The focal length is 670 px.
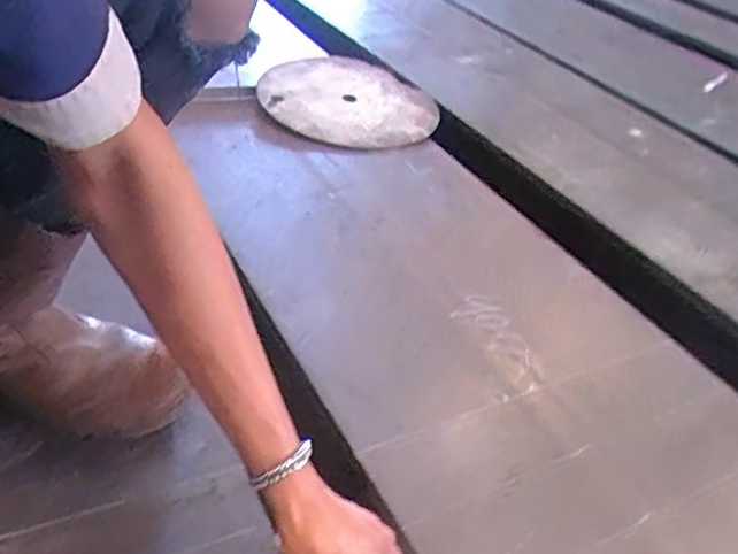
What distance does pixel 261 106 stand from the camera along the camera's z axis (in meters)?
1.161

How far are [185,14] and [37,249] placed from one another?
0.245 meters

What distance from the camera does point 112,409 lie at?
0.568 metres

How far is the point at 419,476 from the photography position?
1.951 feet

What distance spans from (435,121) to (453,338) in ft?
1.902

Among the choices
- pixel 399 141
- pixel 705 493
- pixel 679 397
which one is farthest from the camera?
pixel 399 141

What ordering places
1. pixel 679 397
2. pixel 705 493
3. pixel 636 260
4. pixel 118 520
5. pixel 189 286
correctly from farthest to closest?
pixel 636 260
pixel 679 397
pixel 705 493
pixel 118 520
pixel 189 286

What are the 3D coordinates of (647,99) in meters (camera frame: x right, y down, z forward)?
(0.604, -0.385, 1.459)

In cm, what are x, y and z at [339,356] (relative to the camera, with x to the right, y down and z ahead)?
(-3.0, 8.2, 69.0)

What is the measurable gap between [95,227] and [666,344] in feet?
2.129

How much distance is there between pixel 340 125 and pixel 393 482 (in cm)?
72.0

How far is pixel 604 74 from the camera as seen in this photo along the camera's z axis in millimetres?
1478

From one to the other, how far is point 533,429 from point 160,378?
35.7cm

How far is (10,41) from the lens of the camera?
32.1 centimetres

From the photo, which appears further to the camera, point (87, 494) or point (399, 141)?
point (399, 141)

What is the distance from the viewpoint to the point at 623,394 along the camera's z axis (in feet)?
2.344

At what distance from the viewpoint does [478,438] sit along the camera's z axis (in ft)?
2.095

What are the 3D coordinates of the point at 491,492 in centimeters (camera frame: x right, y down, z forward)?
(10.7, 18.8, 58.9)

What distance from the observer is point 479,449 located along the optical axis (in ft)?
2.086

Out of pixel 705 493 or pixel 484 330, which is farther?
pixel 484 330

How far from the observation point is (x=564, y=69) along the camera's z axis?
5.608 ft

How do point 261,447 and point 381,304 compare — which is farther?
point 381,304

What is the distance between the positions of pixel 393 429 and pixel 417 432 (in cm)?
2.3
